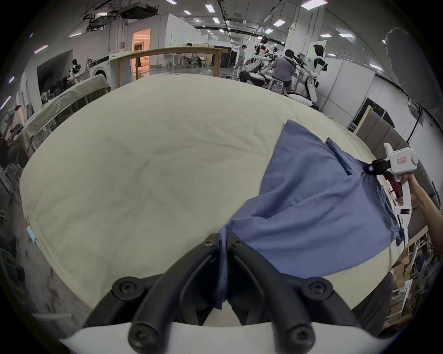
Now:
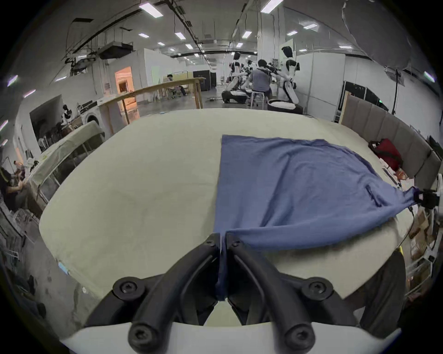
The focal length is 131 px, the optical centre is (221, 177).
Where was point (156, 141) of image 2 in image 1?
[167, 95]
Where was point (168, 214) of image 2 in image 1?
[172, 176]
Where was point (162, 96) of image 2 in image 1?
[177, 64]
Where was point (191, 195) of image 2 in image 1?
[207, 157]
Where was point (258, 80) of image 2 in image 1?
[281, 68]
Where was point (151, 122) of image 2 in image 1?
[164, 79]
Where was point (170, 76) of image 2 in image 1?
[190, 45]
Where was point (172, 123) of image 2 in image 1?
[188, 83]
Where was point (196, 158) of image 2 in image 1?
[214, 118]
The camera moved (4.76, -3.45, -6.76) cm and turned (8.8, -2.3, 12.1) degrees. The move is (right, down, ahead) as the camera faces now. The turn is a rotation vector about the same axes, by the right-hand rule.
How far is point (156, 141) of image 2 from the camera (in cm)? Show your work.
Same point in image 1: (167, 95)
Lens distortion: too large to triangulate
Depth by eye: about 51.4 cm
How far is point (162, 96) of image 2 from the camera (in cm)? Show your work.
Same point in image 1: (177, 64)
Lens distortion: too large to triangulate
Depth by eye: about 557.0 cm
